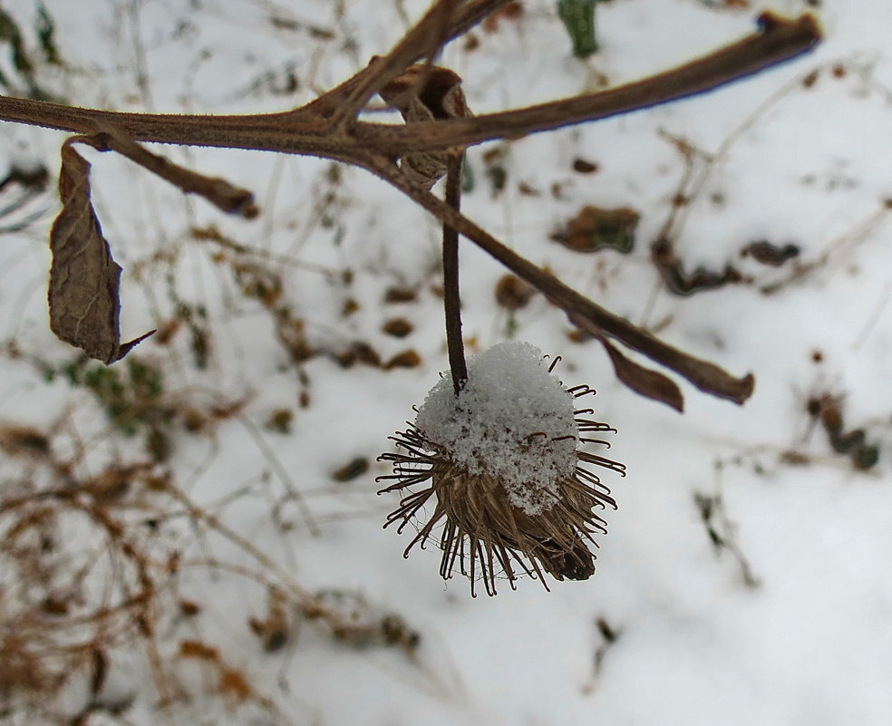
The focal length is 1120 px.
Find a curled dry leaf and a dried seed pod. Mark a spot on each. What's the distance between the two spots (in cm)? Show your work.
Curled dry leaf: at (82, 269), depth ≈ 11.8 cm
Dried seed pod: at (504, 472), depth ≈ 13.7 cm
Difference in the image plane ≈ 5.1 cm
Depth difference = 13.7 - 11.8 = 1.9 cm
Straight-line distance = √(difference in the image plane² + depth difference²) = √(5.1² + 1.9²) = 5.4 cm
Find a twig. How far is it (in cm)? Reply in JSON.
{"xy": [452, 278], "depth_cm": 11.6}
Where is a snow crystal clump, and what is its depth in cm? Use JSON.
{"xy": [508, 424], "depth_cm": 13.4}
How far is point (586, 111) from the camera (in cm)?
8.7
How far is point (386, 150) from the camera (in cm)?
9.9
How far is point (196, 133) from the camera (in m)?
0.11
